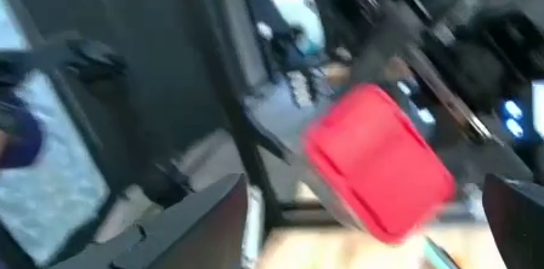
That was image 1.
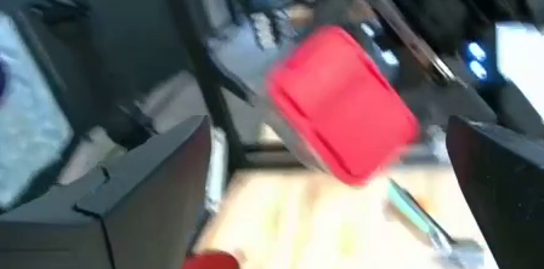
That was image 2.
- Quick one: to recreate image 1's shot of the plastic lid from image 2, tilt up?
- yes
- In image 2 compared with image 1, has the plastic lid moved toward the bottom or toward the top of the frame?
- toward the top
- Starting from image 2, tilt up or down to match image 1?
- up
